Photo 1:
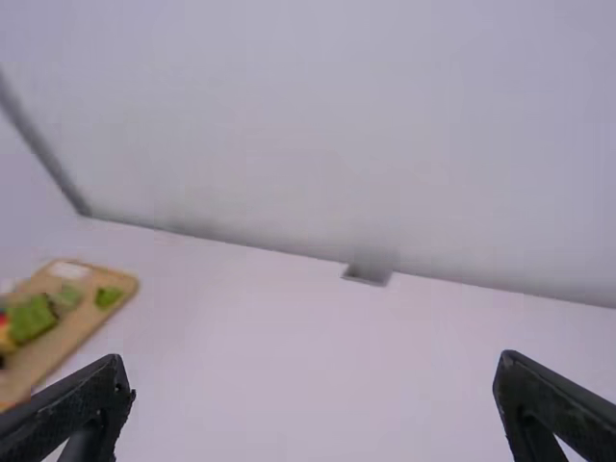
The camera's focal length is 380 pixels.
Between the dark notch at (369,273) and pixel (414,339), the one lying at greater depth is the dark notch at (369,273).
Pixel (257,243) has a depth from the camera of 0.667 m.
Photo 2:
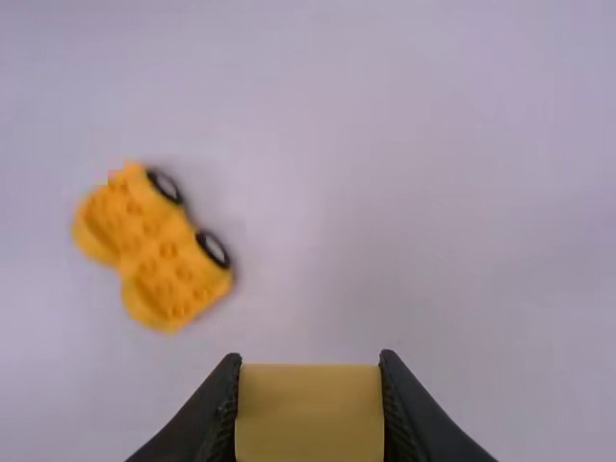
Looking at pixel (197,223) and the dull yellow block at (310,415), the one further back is pixel (197,223).
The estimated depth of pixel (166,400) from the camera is 0.239 m.
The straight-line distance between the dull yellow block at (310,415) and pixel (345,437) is 0.009 m.
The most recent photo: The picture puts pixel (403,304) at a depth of 0.226 m.
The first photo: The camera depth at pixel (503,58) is 0.330 m.
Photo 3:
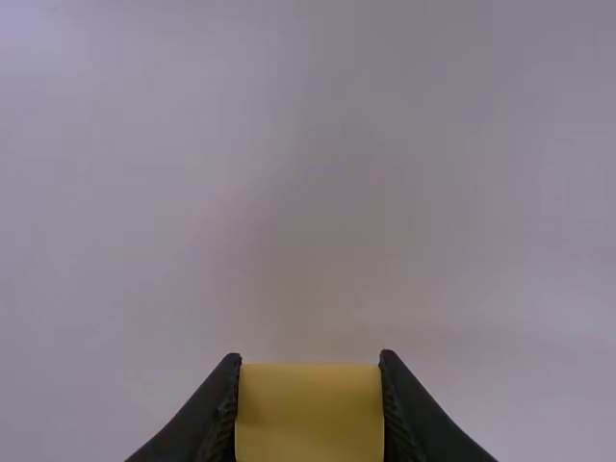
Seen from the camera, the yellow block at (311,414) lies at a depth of 0.082 m.
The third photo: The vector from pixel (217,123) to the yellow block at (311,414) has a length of 0.081 m.
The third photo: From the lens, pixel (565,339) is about 0.129 m away.
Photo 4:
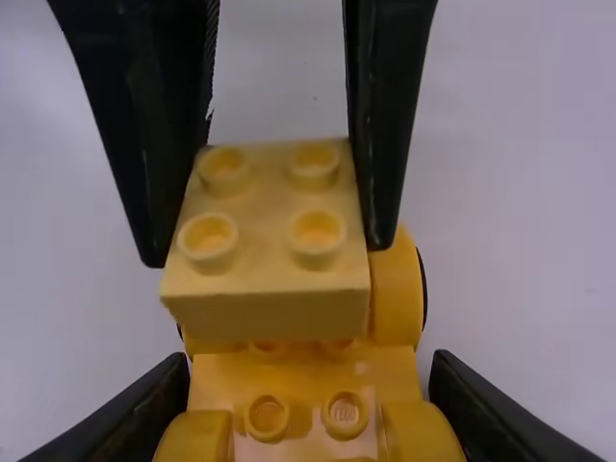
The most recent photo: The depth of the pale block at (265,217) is 0.069 m.
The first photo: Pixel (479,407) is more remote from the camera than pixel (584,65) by 0.048 m.
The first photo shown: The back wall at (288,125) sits 0.480 m from the camera.
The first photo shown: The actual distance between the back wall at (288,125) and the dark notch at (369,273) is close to 0.229 m.
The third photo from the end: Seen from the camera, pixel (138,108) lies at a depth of 0.238 m.
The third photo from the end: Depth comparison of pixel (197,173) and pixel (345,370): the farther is pixel (197,173).
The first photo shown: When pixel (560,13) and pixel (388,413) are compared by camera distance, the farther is pixel (388,413).
